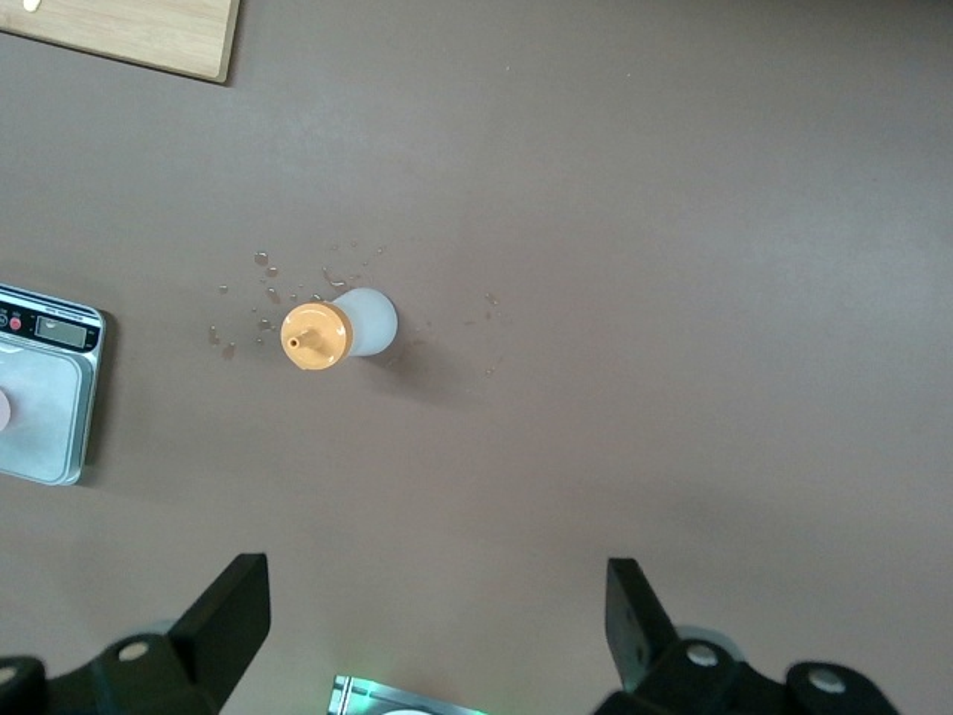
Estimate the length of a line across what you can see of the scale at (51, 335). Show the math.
True size ≈ 20.0 cm
Edge pixels: (52, 298), (52, 484)
Size in pixels = 484 - 298 = 186 px
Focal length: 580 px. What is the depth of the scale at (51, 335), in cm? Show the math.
Distance = focal length × true size / size in pixels = 580 × 20.0 / 186 = 62.4 cm
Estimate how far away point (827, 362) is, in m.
0.588
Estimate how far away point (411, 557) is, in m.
0.644
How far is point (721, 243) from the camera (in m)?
0.579
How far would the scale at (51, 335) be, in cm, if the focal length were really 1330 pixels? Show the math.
Distance = focal length × true size / size in pixels = 1330 × 20.0 / 186 = 143.0 cm
